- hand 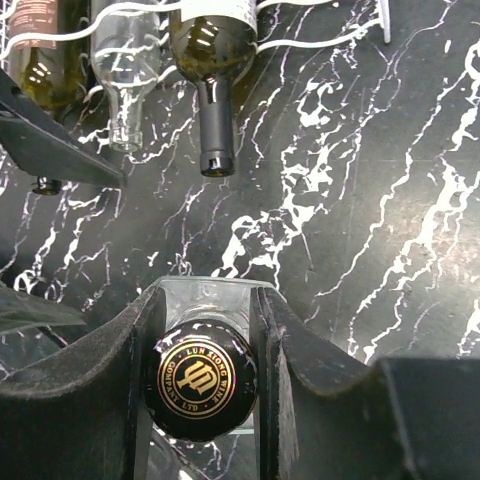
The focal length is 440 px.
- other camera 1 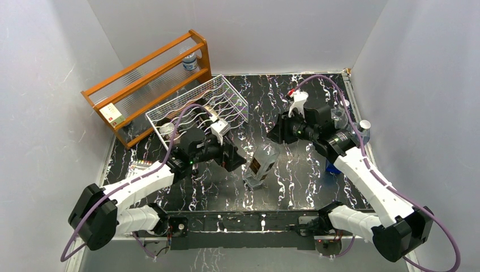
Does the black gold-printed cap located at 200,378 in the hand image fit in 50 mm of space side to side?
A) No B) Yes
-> B) Yes
